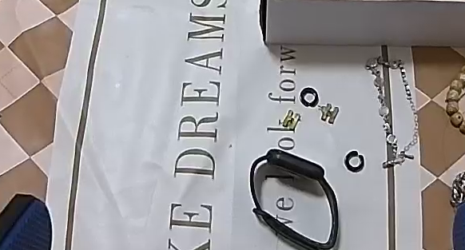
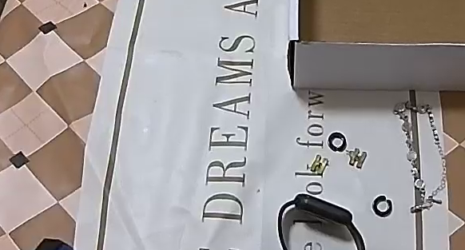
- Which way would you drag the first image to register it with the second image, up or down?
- Down.
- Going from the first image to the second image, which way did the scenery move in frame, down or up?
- Down.
